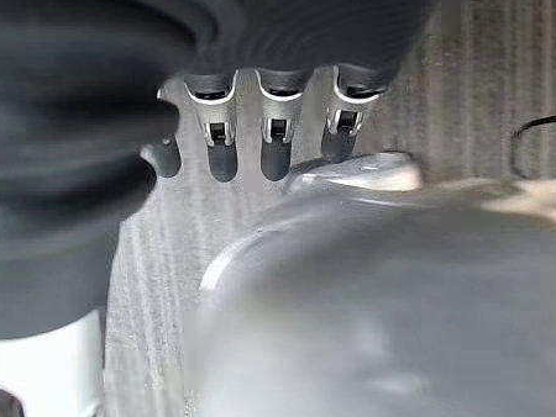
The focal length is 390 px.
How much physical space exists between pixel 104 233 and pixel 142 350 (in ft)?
2.38

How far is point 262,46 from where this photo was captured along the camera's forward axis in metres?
0.09

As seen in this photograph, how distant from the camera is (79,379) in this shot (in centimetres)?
9.8

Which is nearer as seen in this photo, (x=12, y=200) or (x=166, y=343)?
(x=12, y=200)

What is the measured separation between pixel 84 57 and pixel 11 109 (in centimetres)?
1.0

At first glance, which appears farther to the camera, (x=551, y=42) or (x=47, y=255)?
(x=551, y=42)

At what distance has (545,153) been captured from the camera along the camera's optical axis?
0.67 metres

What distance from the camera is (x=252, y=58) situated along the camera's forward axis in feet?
0.33

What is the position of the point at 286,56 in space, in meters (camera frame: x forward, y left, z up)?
(0.101, -0.002, 0.038)

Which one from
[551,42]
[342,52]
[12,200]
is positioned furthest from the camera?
[551,42]

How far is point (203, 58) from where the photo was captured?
0.07m

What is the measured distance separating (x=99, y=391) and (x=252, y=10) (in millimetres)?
108

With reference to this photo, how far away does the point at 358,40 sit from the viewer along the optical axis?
0.10 meters

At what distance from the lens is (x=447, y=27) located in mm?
640

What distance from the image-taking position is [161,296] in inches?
26.96

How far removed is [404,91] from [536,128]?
21.8cm

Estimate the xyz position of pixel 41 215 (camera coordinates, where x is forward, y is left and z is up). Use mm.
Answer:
(51, 32, -1)

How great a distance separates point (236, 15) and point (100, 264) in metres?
0.05

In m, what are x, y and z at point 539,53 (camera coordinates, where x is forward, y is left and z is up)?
(0.649, -0.398, 0.236)

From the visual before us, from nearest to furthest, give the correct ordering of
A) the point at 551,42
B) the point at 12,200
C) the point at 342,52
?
the point at 12,200 → the point at 342,52 → the point at 551,42

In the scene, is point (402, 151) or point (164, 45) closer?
point (164, 45)

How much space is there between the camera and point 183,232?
2.193 feet
